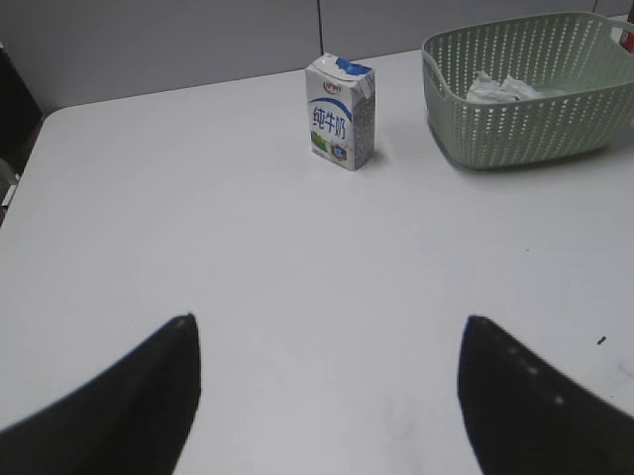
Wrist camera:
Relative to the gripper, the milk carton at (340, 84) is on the right.
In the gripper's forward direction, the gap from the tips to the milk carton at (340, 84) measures 37.5 cm.
